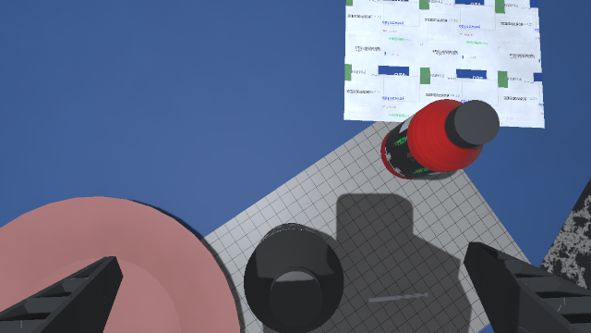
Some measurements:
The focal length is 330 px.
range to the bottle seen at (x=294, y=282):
7.3 inches
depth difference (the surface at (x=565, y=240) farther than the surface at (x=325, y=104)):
34.9 inches
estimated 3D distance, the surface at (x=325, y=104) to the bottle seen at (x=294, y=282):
8.0 inches
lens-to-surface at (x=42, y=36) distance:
13.4 inches
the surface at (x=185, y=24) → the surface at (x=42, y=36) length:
5.7 inches
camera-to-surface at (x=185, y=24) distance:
13.7 inches
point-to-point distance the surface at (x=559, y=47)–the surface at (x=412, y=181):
8.7 inches
